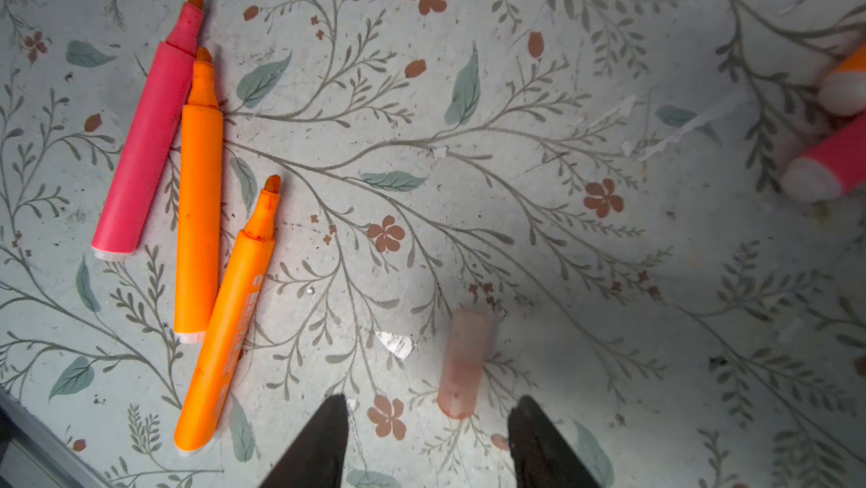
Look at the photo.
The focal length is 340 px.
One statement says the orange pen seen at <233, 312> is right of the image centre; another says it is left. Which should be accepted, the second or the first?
the second
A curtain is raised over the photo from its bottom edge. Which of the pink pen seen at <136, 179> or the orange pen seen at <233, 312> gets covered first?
the orange pen
